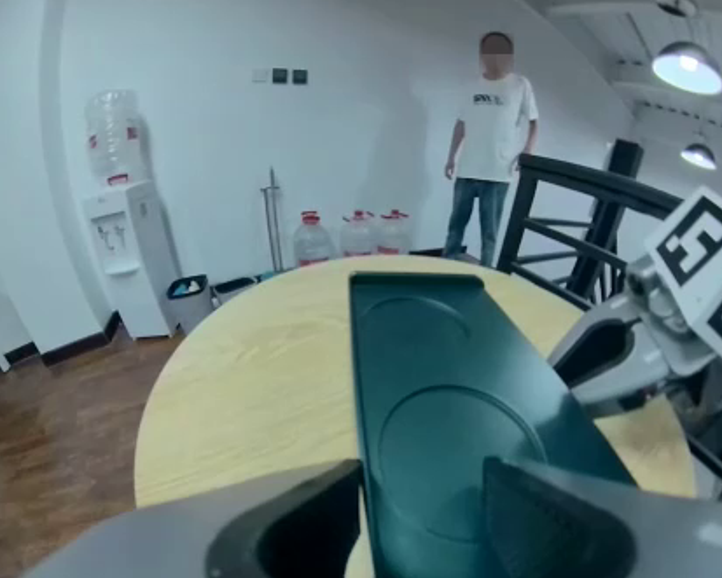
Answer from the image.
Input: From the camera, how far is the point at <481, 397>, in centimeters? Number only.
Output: 10.6
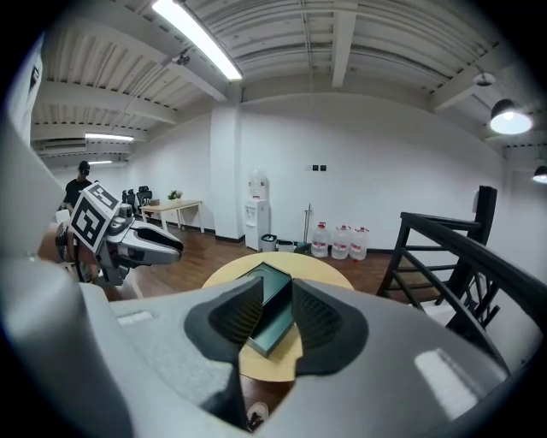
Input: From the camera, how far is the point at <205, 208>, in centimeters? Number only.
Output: 239.1
